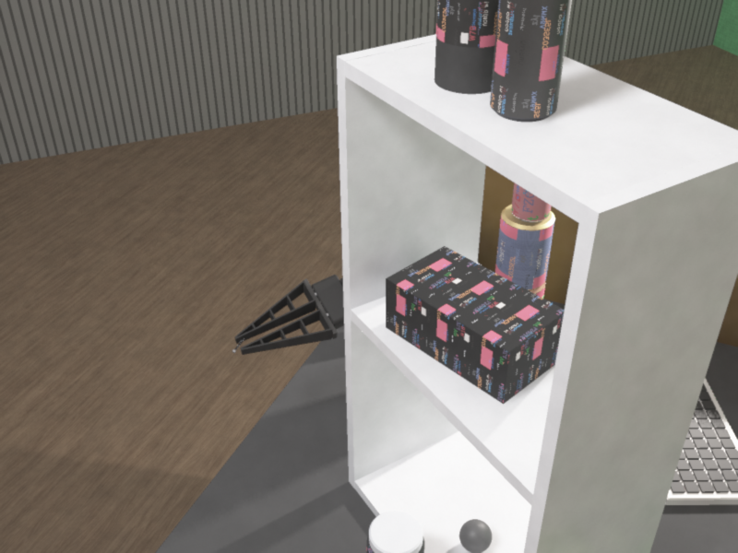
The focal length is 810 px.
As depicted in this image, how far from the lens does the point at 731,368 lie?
50.16 inches

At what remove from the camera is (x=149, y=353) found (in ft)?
8.166

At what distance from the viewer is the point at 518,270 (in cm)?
114.3

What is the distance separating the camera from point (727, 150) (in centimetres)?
58.9

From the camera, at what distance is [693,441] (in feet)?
3.701

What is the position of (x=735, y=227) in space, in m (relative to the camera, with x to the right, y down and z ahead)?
(0.281, -0.038, 0.619)

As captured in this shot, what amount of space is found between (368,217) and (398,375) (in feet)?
0.812

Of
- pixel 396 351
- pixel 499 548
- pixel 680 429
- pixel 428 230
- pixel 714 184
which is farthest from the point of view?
pixel 499 548

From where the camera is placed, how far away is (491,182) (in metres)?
1.375

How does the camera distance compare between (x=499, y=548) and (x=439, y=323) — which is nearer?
(x=439, y=323)

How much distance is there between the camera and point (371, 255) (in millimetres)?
883

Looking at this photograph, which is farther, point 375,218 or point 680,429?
point 375,218

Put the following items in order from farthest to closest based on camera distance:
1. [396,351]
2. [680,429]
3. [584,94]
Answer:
[396,351] > [680,429] > [584,94]

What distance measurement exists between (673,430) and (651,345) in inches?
5.82

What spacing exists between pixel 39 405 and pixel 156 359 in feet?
1.152

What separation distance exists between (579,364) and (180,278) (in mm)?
2363

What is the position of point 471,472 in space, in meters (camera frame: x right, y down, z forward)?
(0.138, 0.263, 1.084)

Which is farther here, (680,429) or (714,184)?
(680,429)

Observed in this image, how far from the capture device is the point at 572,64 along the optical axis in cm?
73.2

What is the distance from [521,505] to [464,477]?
83 millimetres

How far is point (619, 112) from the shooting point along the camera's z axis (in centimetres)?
64.5

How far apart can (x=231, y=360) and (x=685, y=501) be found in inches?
64.42

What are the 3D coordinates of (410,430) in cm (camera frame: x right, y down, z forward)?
(5.6, 20.7, 108.4)
